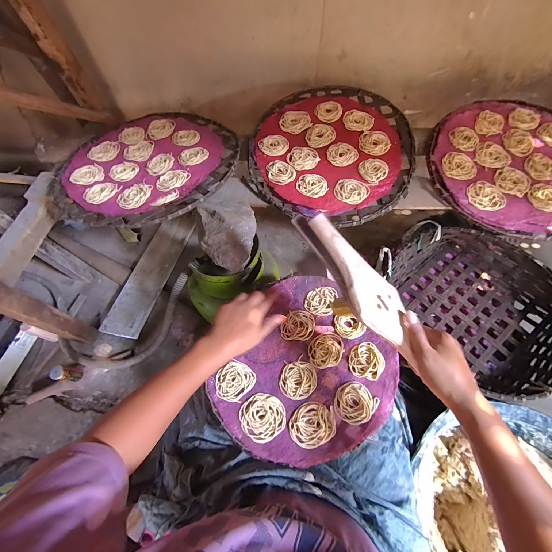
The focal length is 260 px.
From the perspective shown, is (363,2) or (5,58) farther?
(5,58)

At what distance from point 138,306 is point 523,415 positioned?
101.3 cm

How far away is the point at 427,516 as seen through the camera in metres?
0.512

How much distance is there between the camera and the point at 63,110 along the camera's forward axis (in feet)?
2.209

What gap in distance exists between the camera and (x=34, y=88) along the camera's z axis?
981 millimetres

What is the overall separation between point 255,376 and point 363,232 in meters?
0.708

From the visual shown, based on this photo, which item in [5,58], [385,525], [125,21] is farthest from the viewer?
[5,58]

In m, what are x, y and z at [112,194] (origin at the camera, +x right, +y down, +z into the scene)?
(-0.349, -0.174, 0.547)

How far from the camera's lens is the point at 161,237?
3.256 ft

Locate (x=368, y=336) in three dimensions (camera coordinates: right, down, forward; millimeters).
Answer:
(184, 120, 509)

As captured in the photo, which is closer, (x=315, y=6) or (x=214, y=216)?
(x=214, y=216)

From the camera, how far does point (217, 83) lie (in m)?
0.829

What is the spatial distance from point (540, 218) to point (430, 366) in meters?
0.473

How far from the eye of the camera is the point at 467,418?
297 millimetres

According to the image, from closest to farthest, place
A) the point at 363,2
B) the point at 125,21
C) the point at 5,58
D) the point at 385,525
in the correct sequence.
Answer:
the point at 385,525 → the point at 363,2 → the point at 125,21 → the point at 5,58

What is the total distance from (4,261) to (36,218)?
0.406 ft

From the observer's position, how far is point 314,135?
64.1cm

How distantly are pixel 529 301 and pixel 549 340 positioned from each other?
0.113 metres

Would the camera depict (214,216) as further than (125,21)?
No

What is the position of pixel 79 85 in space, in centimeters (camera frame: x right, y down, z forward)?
(-56.6, -54.9, 73.9)

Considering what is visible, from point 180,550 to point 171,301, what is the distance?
517 millimetres

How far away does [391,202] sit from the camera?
1.877 ft

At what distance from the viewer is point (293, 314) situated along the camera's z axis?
1.756ft
